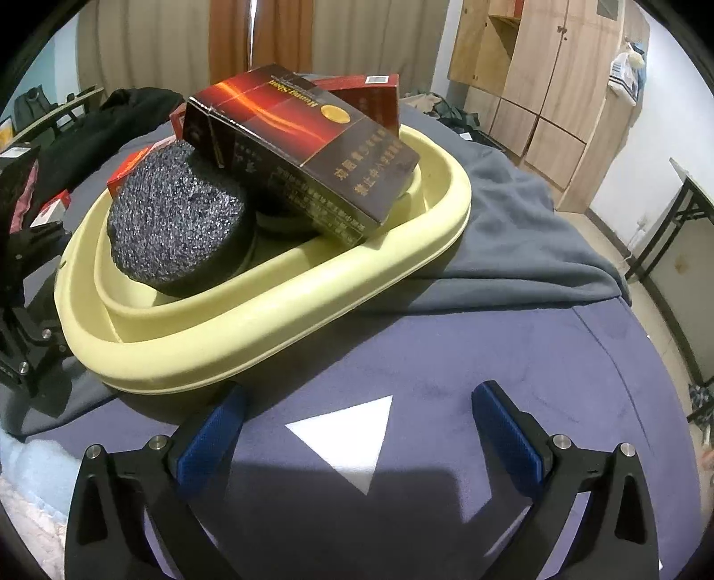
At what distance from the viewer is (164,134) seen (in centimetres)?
36.3

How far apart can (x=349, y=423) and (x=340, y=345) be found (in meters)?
0.04

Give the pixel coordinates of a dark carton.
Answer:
(304,161)

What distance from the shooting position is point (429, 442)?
0.09m

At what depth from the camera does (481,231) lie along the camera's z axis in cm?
15.3

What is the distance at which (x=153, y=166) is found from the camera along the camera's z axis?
84 mm

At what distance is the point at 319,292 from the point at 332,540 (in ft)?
0.29

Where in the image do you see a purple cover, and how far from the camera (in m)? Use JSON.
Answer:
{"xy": [476, 334], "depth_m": 0.124}

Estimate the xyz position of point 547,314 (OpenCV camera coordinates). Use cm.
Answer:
(11.3, 0.8, 13.6)

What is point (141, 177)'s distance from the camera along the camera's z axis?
0.08 meters

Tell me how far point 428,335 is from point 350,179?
7.6cm

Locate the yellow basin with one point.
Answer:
(268, 330)

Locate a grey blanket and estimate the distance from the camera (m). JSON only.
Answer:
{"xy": [513, 232], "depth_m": 0.158}

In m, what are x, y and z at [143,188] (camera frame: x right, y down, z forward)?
(-0.085, -0.045, 0.082)

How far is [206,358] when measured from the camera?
2.89 inches

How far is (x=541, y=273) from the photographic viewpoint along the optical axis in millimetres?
145

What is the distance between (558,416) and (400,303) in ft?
0.32

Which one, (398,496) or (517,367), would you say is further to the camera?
(517,367)

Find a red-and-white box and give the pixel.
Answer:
[49,208]

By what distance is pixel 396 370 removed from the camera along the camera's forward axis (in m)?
0.11

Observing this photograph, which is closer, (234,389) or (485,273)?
(234,389)

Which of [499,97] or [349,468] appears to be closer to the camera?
[349,468]
